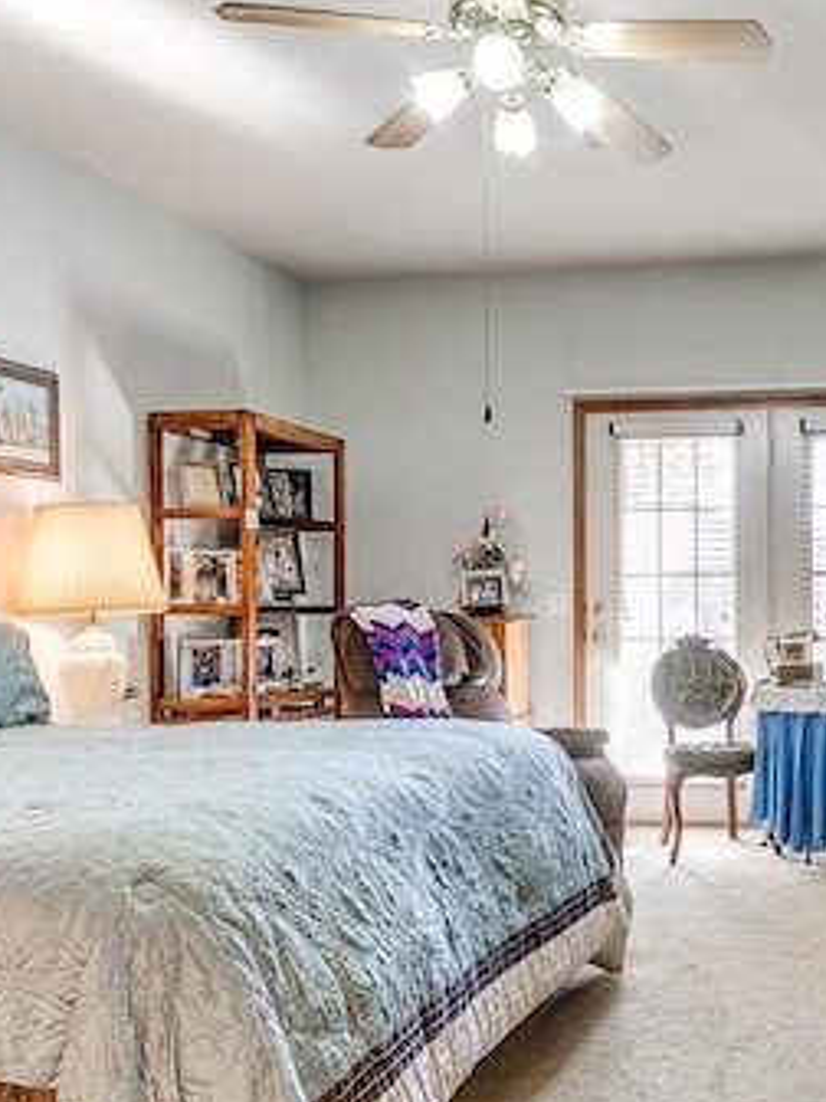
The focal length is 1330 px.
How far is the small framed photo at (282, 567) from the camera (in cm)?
591.2
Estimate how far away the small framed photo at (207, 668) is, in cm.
535.5
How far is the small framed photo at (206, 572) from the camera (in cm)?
531.2
